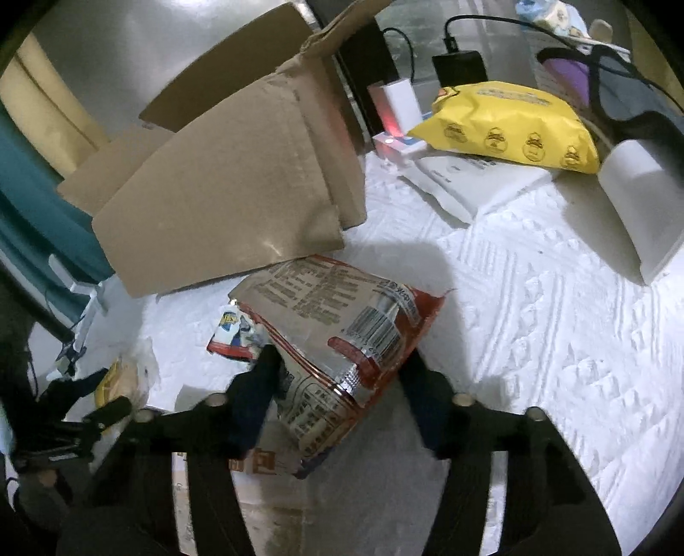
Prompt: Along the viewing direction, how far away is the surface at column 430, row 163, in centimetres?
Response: About 18 cm.

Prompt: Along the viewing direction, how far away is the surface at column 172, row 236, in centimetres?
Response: About 17 cm.

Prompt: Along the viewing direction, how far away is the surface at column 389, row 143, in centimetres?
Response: About 22 cm.

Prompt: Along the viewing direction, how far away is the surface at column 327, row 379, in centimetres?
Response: About 9 cm.

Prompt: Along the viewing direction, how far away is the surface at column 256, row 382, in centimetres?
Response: About 9 cm.

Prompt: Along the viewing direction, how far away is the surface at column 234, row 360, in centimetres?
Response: About 16 cm.

